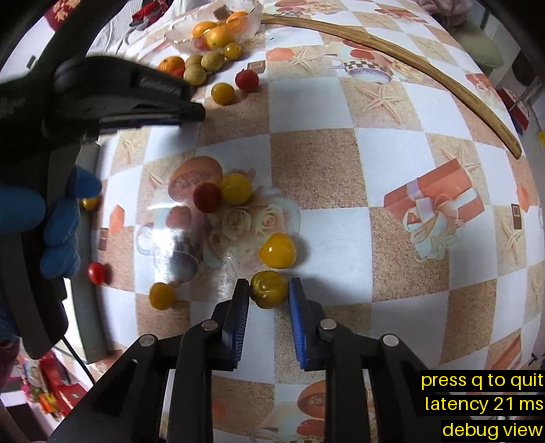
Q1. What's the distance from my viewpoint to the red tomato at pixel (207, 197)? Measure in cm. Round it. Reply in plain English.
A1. From the viewpoint of this photo, the red tomato at pixel (207, 197) is 14 centimeters away.

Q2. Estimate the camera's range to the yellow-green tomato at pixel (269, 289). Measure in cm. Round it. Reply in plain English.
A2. From the look of it, the yellow-green tomato at pixel (269, 289) is 11 centimeters from the camera.

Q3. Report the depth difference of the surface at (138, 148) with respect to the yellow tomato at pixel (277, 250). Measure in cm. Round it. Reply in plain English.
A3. Compared with the yellow tomato at pixel (277, 250), the surface at (138, 148) is farther from the lens by 7 centimeters.

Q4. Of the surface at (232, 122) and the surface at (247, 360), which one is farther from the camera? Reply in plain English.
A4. For the surface at (247, 360) versus the surface at (232, 122), the deeper object is the surface at (232, 122).

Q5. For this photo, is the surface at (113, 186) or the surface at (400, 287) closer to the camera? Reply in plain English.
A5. Between the surface at (113, 186) and the surface at (400, 287), the one more in the foreground is the surface at (400, 287).

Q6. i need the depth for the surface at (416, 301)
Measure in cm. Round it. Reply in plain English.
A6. Relative to the camera, the surface at (416, 301) sits at a depth of 11 centimeters.

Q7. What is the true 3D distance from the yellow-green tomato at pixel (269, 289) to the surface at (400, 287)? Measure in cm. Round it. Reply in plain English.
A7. distance from the yellow-green tomato at pixel (269, 289) to the surface at (400, 287) is roughly 9 centimeters

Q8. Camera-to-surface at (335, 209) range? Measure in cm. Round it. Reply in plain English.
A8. Seen from the camera, the surface at (335, 209) lies at a depth of 13 centimeters.

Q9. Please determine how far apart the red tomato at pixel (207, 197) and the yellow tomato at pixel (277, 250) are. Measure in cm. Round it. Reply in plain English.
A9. A straight line from the red tomato at pixel (207, 197) to the yellow tomato at pixel (277, 250) would be 6 centimeters long.

